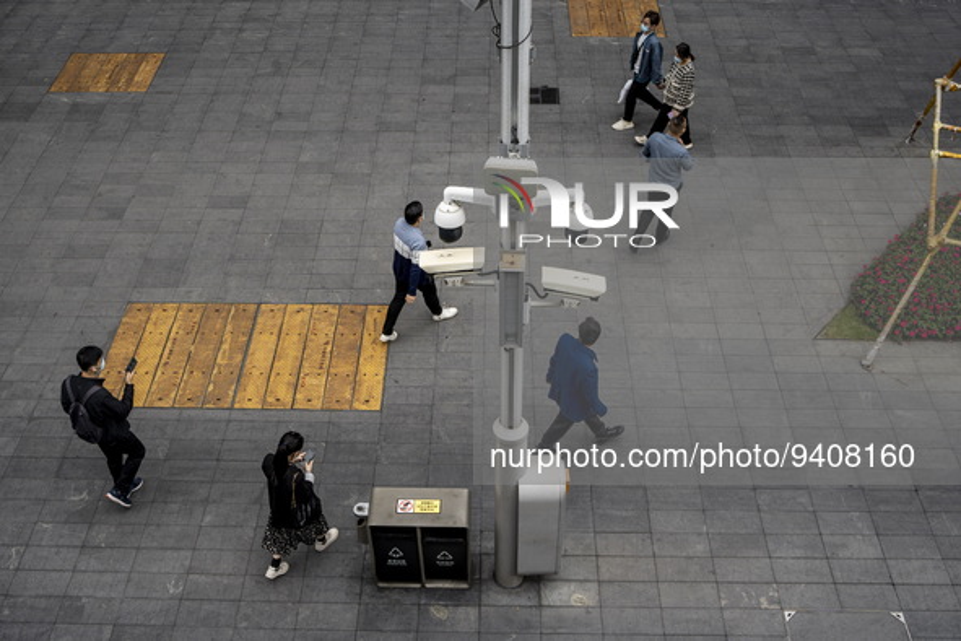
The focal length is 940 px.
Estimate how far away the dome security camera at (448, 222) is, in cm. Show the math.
Opposite edges: (450, 201), (450, 243)
True span: about 25.9 cm
Span in pixels = 243 - 201 = 42 px
Depth = focal length * true span / span in pixels = 940 * 25.9 / 42 = 579.7 cm
